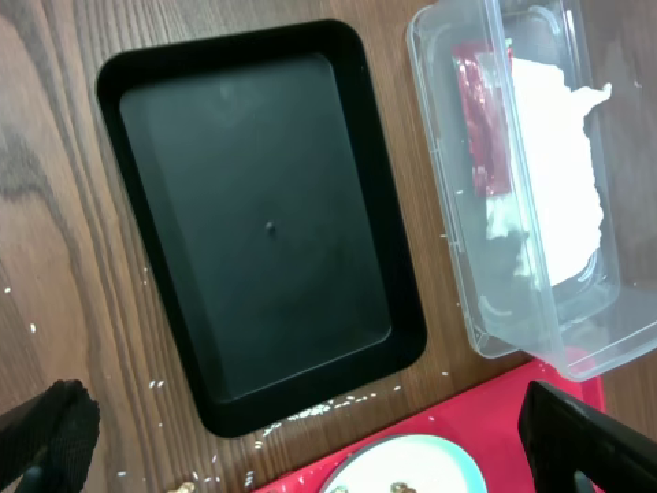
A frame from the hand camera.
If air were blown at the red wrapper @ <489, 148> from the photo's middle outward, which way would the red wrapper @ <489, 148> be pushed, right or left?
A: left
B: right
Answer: B
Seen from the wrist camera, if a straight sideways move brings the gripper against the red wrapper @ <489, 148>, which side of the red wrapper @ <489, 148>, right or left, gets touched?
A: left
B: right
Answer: A
